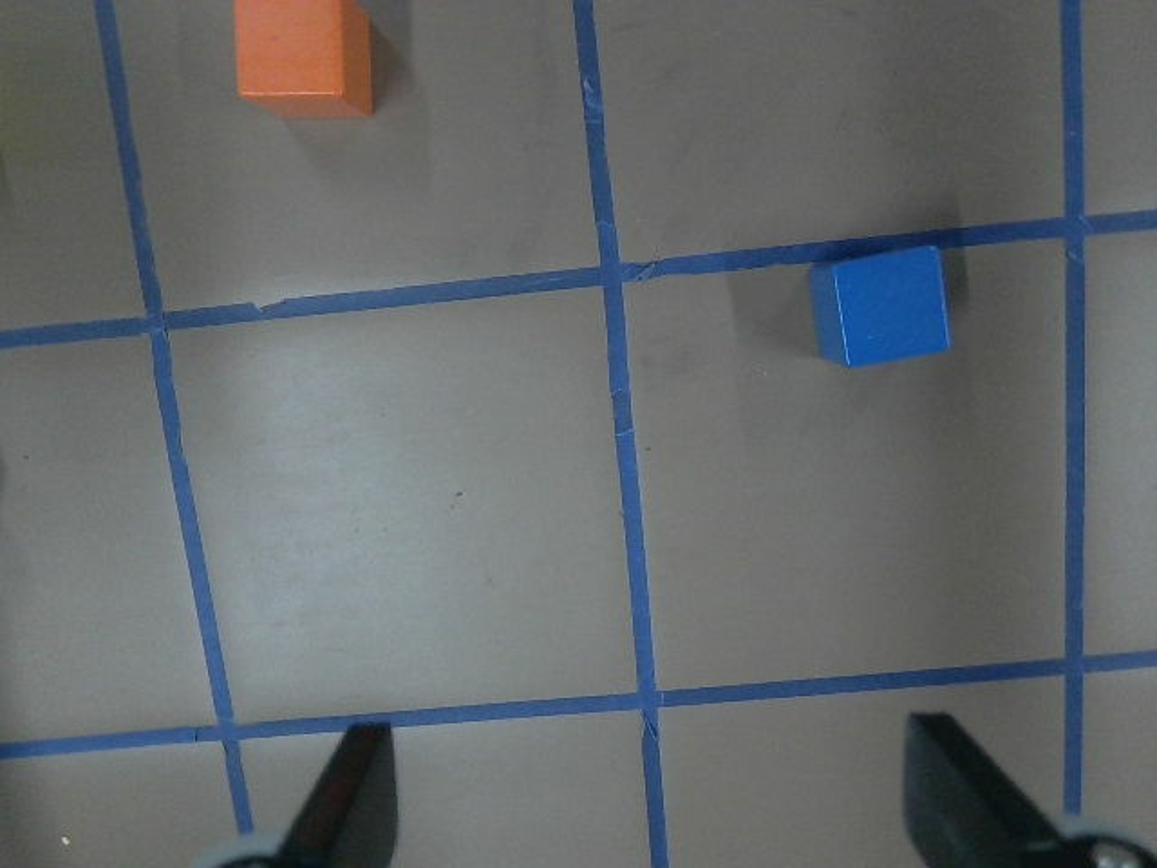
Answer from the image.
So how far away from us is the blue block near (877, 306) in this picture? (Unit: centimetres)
38.7 centimetres
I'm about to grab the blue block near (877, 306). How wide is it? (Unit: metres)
0.063 metres
